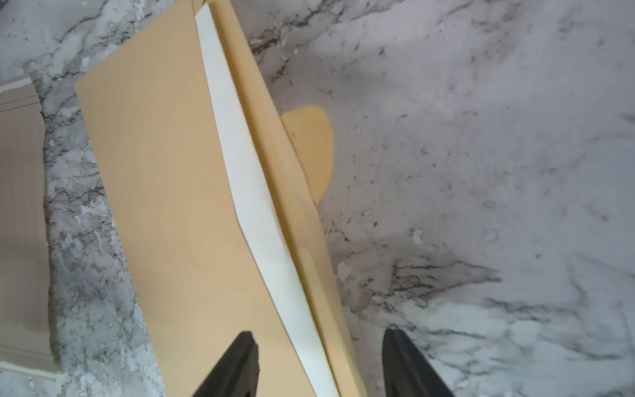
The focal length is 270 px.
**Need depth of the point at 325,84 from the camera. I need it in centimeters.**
About 11.8 cm.

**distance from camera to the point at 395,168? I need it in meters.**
Maybe 0.112 m.

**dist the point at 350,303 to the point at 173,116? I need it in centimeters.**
roughly 12.3 cm

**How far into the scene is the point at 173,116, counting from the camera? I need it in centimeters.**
Approximately 13.7 cm.

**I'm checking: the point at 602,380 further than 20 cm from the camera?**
No

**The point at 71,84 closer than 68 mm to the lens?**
No

